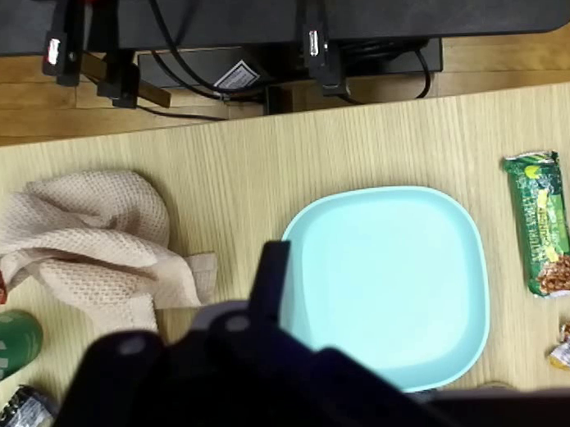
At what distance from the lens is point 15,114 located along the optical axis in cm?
136.3

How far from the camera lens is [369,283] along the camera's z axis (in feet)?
1.832

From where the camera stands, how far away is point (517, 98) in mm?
530

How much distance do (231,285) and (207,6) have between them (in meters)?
0.253

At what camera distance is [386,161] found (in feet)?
1.800

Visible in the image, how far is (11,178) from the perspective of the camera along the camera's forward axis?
0.592 m

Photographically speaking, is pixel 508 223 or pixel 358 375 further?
pixel 508 223

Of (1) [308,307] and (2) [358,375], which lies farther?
(1) [308,307]

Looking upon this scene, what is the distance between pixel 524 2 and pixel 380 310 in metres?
0.300

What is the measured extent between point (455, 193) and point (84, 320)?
0.371 m

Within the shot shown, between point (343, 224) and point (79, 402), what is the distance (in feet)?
1.540

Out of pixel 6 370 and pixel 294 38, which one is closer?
pixel 294 38

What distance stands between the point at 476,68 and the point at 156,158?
3.076 ft

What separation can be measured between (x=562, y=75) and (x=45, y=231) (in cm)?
115.0

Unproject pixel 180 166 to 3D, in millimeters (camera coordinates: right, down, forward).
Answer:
(-97, -44, 572)

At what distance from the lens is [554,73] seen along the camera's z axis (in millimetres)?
1269

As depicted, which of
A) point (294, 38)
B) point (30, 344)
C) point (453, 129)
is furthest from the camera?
point (30, 344)

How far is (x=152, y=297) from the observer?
525 millimetres

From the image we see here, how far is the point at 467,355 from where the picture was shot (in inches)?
20.99

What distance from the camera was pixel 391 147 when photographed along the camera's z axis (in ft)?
1.794

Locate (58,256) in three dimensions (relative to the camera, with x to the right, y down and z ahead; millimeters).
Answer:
(-188, 36, 523)

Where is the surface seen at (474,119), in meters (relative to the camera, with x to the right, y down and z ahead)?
(0.175, -0.087, 0.535)

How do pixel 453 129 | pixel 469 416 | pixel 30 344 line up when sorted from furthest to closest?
1. pixel 30 344
2. pixel 453 129
3. pixel 469 416
